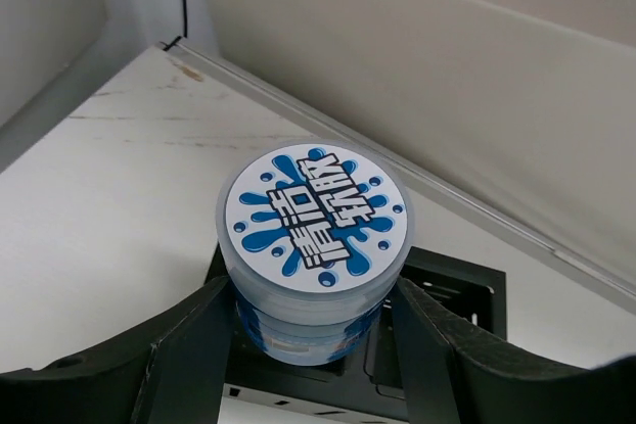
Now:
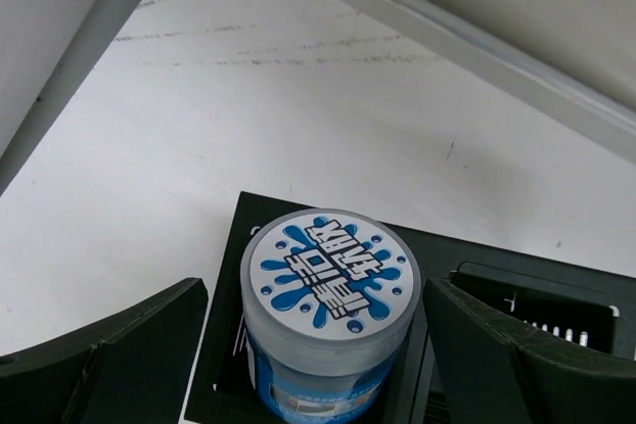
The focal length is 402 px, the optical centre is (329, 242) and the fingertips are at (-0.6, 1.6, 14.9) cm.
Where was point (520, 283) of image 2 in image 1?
[433, 270]
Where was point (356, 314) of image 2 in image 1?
[331, 265]
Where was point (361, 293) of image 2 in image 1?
[342, 243]
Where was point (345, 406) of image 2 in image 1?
[319, 350]
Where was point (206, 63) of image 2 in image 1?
[155, 142]
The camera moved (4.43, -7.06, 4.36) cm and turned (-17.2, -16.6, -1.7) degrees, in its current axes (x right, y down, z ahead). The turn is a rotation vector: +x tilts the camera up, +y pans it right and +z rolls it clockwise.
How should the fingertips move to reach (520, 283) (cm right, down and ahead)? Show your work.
In image 1: (433, 270)
Lens distortion: small
Without the rotation = (433, 270) rotated by (17.2, 16.6, 1.7) degrees = (578, 148)
Shift in y = 148 - 283 = -135 px
Pixels from centre = 148 - 242 = -94 px
Depth = (focal length * move down - pixels from centre * move ahead) / shift = (402 * (-7.06) - (-94) * 4.36) / (-135) = (-2838.12 - (-409.84)) / (-135) = -2428.28 / (-135) = 18.0 cm
Right of the camera ~ 8.7 cm
Down from the camera ~ 1.8 cm
Offset = (right, down, depth) - fingertips = (8.7, 1.8, 18.0) - (-0.6, 1.6, 14.9) = (9.3, 0.2, 3.1) cm
Between the fingers? no
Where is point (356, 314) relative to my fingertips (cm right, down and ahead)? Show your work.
In image 1: (331, 265)
Lens distortion: small
Without the rotation = (331, 265) rotated by (17.2, 16.6, 1.7) degrees = (455, 142)
Shift in y = 142 - 314 = -172 px
Pixels from centre = 142 - 242 = -100 px
Depth = (focal length * move down - pixels from centre * move ahead) / shift = (402 * (-7.06) - (-100) * 4.36) / (-172) = (-2838.12 - (-436)) / (-172) = -2402.12 / (-172) = 14.0 cm
Right of the camera = (x - centre x) * depth / focal length = (356 - 329) * 14.0 / 402 = 0.9 cm
Down from the camera = (y - centre y) * depth / focal length = (314 - 242) * 14.0 / 402 = 2.5 cm
Offset = (right, down, depth) - fingertips = (0.9, 2.5, 14.0) - (-0.6, 1.6, 14.9) = (1.5, 0.9, -0.9) cm
Between the fingers? yes
